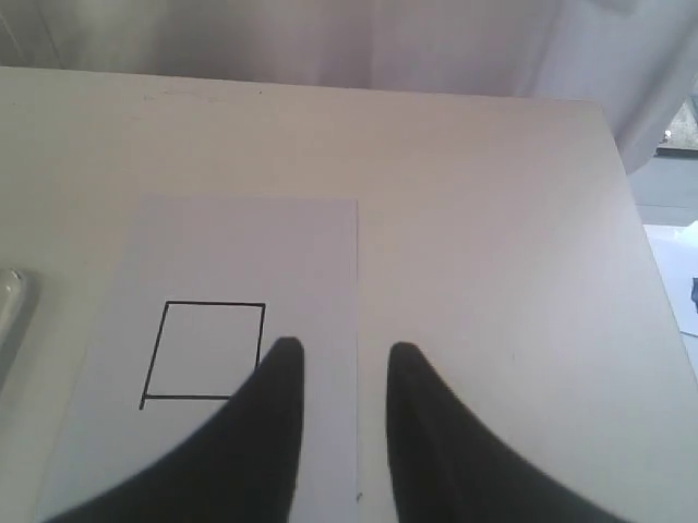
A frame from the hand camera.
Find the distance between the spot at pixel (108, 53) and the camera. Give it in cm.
70.5
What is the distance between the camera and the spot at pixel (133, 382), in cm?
42.8
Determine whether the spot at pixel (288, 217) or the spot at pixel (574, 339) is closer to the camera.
spot at pixel (574, 339)
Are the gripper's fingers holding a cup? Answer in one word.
No
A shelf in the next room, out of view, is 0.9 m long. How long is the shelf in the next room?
0.9 m
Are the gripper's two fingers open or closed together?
The two fingers are open, with a gap between their tips.
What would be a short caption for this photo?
Gripper above a pale tabletop
